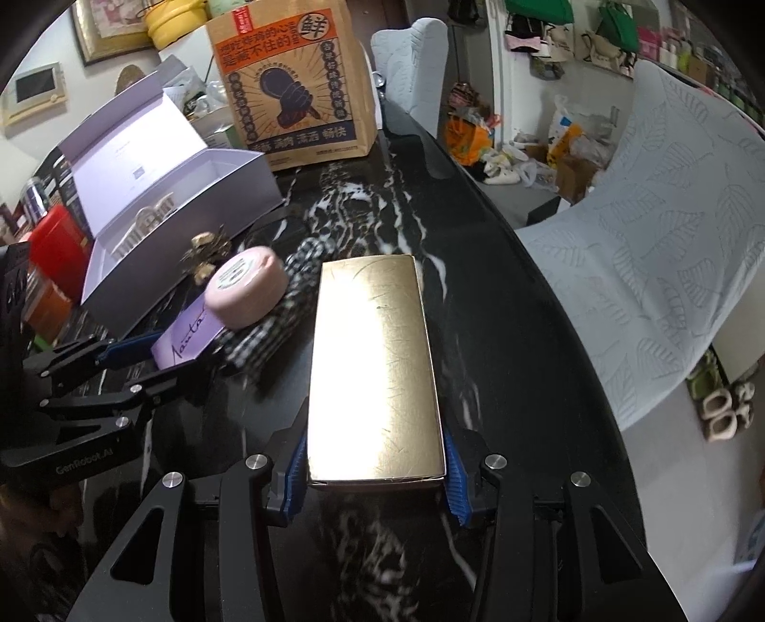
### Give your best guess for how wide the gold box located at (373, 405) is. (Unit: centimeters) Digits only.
4.3

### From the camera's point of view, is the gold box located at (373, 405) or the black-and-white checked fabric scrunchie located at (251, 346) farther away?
black-and-white checked fabric scrunchie

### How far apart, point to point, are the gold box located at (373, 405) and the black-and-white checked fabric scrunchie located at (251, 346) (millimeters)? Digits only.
83

